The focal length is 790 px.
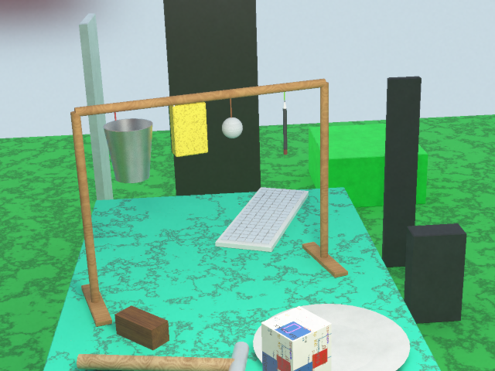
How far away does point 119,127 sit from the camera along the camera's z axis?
1432mm

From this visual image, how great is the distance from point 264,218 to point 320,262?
25.3 cm

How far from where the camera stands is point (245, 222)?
6.100ft

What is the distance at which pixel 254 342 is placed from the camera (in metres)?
1.36

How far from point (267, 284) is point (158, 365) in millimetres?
365

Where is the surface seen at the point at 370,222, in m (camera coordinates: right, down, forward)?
(0.638, 0.191, 4.134)

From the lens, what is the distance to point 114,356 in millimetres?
1315

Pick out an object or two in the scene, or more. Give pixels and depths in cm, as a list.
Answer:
- sponge (188, 129): 148.2 cm
- keyboard (263, 219): 186.9 cm

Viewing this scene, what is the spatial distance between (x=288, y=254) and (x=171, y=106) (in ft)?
1.50

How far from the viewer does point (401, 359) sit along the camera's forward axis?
1299 mm

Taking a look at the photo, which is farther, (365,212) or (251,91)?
(365,212)

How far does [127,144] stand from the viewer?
1.37m

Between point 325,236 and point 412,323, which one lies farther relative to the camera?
point 325,236

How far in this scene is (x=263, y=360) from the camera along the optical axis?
1.09 m

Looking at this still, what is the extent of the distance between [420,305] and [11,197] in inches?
102.26

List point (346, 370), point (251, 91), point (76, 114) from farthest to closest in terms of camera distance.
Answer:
point (251, 91), point (76, 114), point (346, 370)

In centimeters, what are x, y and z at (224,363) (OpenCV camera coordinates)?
(-3.7, 29.0, 129.0)

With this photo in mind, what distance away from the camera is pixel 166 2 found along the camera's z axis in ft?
10.27
